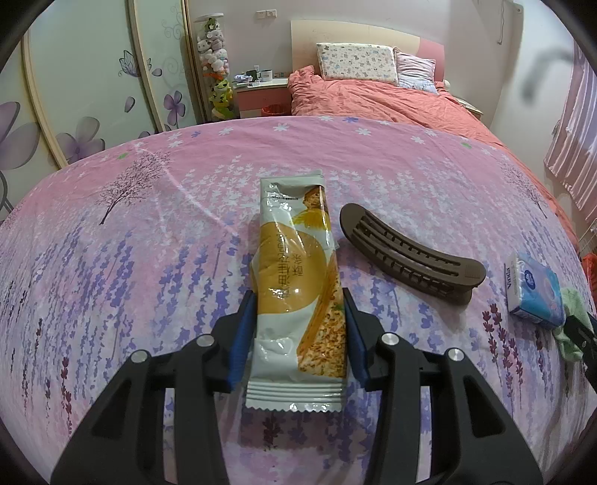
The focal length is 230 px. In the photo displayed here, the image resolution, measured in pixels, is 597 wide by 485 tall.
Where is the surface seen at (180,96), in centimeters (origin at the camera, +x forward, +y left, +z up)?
(138.9, 93.3, 118.0)

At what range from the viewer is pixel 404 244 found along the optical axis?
0.136m

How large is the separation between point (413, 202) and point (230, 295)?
16.4 cm

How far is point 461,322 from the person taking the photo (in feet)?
0.371

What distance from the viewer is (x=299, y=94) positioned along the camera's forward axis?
1184mm

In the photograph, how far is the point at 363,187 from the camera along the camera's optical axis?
7.59 inches

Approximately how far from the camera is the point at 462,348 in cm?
10.3

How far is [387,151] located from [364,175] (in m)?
0.066

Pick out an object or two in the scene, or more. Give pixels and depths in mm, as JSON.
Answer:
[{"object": "brown curved plastic hair clip", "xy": [410, 253], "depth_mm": 131}, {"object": "glossy yellow-and-white snack wrapper", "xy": [299, 294], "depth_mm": 101}]

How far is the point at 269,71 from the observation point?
153.0 centimetres

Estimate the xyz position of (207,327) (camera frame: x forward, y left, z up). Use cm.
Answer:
(12.0, 5.2, -4.9)

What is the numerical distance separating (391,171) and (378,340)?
184 millimetres

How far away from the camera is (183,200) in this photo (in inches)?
7.47

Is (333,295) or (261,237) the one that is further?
(261,237)

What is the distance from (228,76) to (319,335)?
2.159 m

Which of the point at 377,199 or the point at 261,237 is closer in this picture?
the point at 261,237

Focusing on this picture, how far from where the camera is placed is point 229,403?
94 millimetres

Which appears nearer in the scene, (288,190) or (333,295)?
(333,295)
